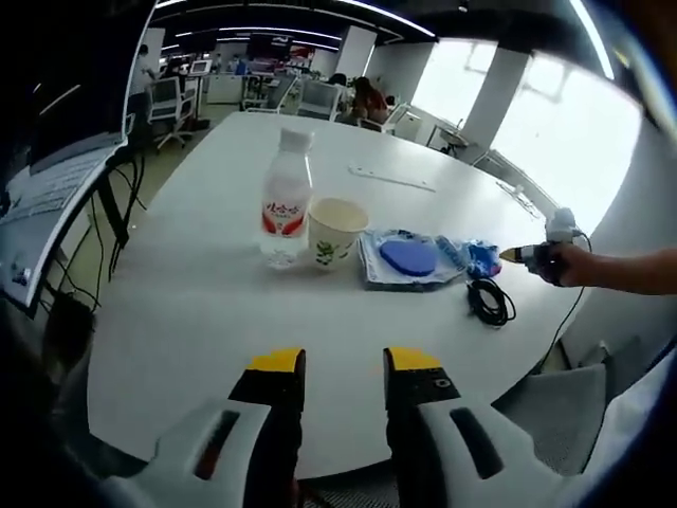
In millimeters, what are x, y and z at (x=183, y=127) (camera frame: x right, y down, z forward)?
(-2156, -1669, 2045)

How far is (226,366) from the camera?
7.00 inches

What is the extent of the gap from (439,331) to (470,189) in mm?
767

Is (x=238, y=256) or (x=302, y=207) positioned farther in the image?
(x=238, y=256)

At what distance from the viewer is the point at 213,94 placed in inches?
128.65

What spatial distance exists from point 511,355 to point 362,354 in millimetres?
275

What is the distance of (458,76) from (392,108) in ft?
6.221

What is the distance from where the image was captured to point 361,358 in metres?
0.227

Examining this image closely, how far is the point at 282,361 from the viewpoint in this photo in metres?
0.093

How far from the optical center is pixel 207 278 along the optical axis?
0.781 feet

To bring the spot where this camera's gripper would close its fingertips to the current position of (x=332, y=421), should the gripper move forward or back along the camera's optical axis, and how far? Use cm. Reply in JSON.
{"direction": "forward", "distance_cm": 4.5}

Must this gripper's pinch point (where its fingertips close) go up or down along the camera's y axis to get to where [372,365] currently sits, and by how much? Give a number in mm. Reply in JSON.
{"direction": "down", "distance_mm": 75}

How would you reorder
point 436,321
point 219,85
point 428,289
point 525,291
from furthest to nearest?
1. point 219,85
2. point 525,291
3. point 428,289
4. point 436,321

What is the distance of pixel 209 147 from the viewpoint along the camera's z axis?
48.5 centimetres

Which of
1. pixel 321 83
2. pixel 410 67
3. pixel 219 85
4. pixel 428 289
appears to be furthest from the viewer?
pixel 410 67

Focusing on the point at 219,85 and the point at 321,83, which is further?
the point at 219,85

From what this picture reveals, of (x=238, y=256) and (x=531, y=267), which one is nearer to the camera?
(x=238, y=256)

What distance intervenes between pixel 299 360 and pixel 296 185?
0.161 m

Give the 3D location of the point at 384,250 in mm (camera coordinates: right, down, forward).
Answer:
(63, -3, 349)

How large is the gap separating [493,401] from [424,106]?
4656 millimetres

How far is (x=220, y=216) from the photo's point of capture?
0.319 m

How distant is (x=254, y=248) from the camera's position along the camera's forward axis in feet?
0.965

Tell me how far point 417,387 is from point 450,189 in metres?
0.771

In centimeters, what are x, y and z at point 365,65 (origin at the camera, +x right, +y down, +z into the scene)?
(52.5, -476.6, 418.2)

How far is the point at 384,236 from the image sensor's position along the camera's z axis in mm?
382

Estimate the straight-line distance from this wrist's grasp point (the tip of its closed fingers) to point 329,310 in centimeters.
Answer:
13.8

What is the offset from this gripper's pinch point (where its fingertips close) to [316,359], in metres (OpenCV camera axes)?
(-0.027, 0.061, 0.089)
